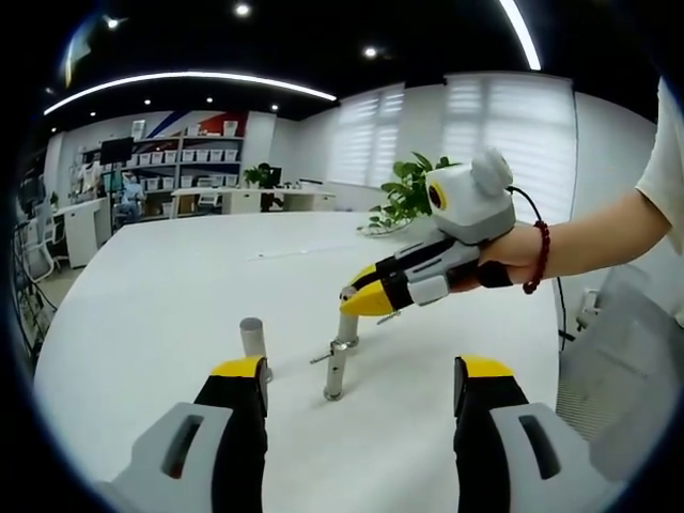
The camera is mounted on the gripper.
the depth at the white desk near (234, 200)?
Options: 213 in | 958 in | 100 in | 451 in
100 in
